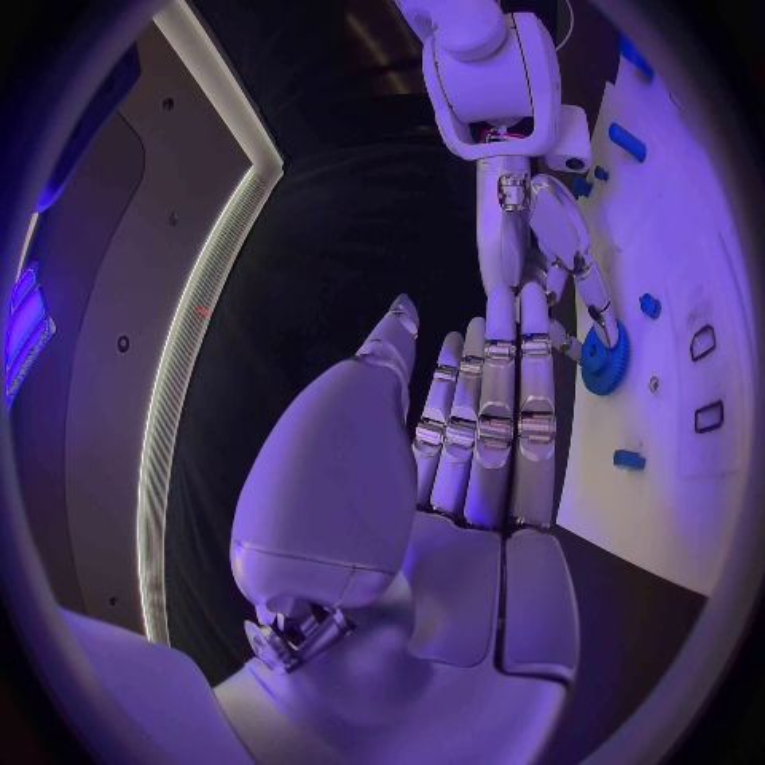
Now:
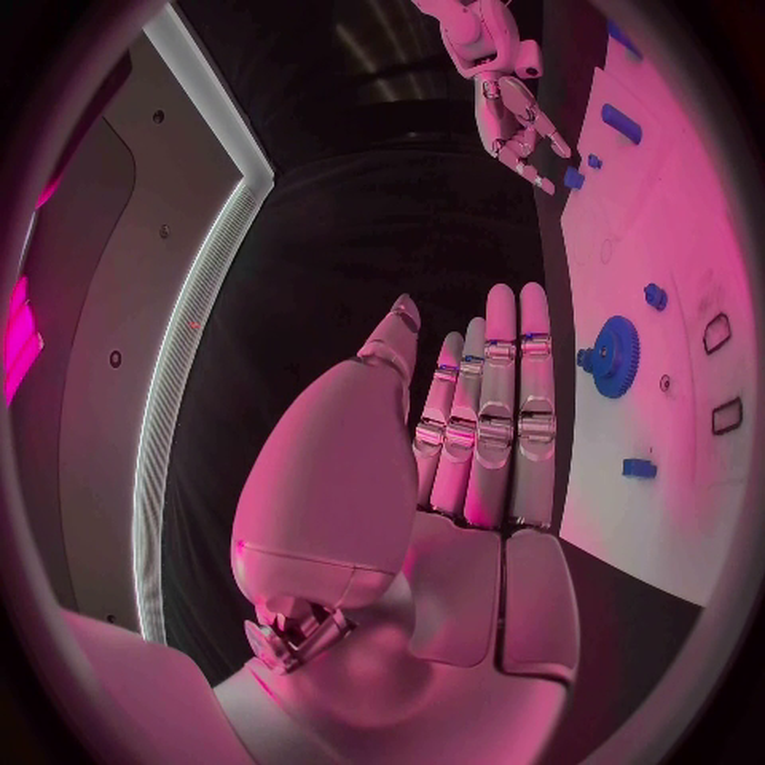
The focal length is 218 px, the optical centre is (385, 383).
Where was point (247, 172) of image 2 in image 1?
[257, 161]
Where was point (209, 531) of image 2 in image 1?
[214, 515]
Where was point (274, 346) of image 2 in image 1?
[283, 334]
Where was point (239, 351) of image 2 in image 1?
[247, 338]
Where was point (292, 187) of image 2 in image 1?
[301, 176]
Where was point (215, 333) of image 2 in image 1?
[223, 320]
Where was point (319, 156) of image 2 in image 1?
[328, 147]
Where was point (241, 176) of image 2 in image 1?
[250, 164]
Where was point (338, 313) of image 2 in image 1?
[347, 304]
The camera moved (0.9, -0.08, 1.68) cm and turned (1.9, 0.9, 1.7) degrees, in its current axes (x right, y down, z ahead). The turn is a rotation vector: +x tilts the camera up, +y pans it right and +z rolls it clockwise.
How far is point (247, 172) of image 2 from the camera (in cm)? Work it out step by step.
Match in image 1: (257, 161)
Lens distortion: too large to triangulate
Estimated depth ~ 114.5 cm
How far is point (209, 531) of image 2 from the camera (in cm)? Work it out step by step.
Match in image 1: (214, 515)
Lens distortion: too large to triangulate
Estimated depth ~ 69.7 cm
